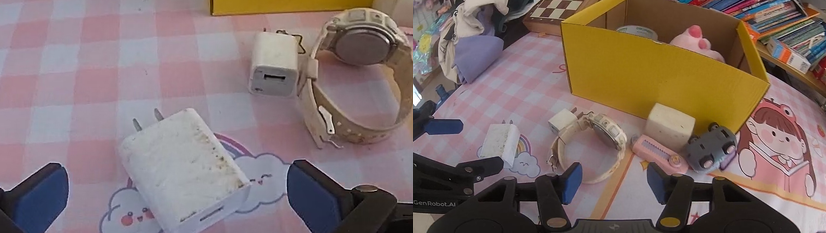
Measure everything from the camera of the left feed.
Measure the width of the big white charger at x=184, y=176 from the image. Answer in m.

0.044m

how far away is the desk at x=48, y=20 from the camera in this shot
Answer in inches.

11.3in

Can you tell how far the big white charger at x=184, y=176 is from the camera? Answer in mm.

176mm

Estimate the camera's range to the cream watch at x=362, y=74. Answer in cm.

24.9cm

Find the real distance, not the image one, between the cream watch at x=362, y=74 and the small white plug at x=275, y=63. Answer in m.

0.072m

